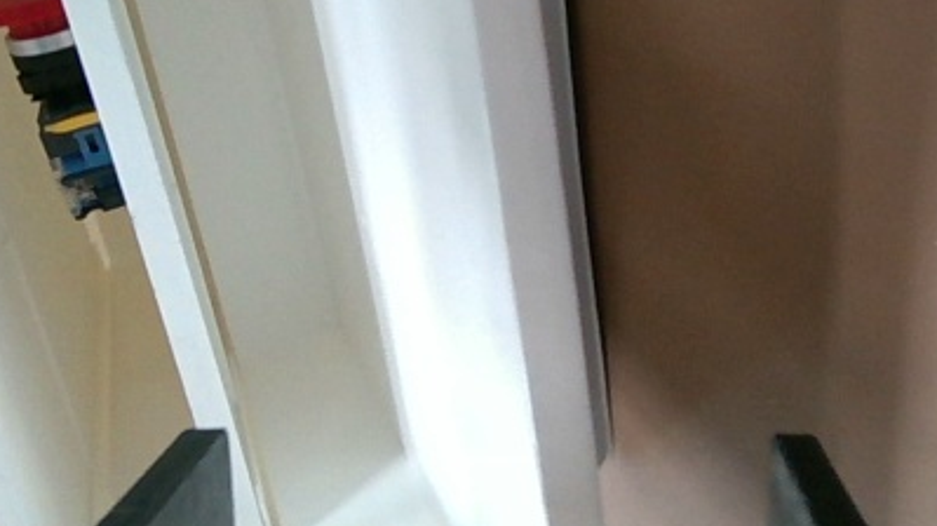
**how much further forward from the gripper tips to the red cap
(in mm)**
131 mm

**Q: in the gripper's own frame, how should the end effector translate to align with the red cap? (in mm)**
157 mm to the left / 92 mm up

